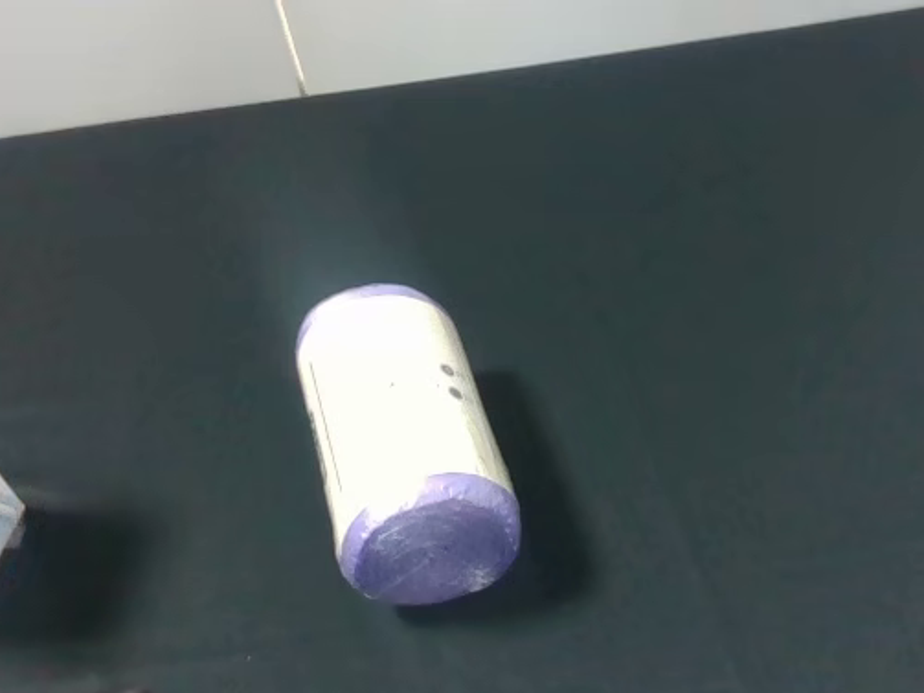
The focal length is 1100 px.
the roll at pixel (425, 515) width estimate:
6.3cm
